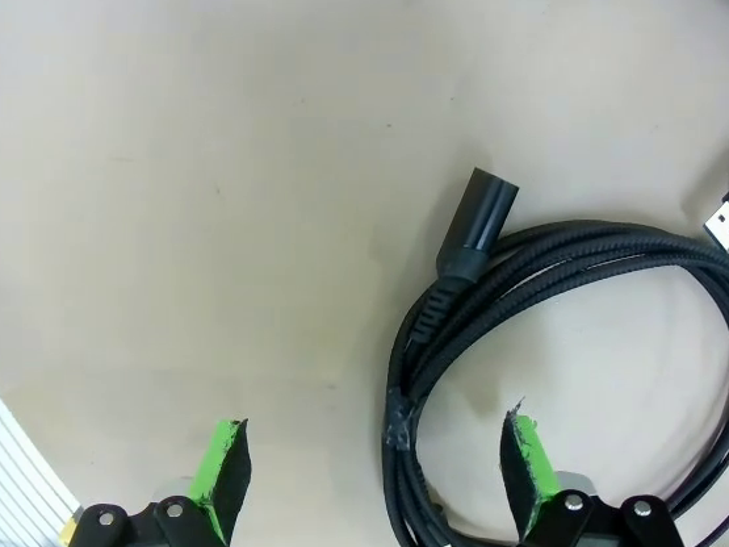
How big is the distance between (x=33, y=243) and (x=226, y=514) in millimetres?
129

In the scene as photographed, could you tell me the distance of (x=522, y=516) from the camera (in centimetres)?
10.5

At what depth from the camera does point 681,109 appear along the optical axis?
0.131m

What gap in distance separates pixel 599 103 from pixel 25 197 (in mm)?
208

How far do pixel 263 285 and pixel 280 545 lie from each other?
12.4 cm

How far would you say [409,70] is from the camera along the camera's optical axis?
0.135 meters

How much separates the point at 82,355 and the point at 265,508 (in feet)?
0.329

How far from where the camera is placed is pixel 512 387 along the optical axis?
16.2cm

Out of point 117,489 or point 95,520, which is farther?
point 117,489

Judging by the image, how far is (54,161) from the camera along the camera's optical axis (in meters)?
0.146

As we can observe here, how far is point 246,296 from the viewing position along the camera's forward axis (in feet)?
0.515

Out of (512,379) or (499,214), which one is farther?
(512,379)

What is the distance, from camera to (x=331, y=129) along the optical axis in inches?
5.54

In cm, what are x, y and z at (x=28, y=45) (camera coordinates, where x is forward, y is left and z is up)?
(13.4, 12.8, 8.8)

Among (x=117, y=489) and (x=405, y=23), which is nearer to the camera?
(x=405, y=23)

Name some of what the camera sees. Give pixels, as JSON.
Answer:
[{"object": "braided black cable coil", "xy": [590, 253]}]

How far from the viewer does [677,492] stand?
0.168m

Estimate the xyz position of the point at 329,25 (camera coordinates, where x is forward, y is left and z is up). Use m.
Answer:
(0.132, 0.011, 0.076)
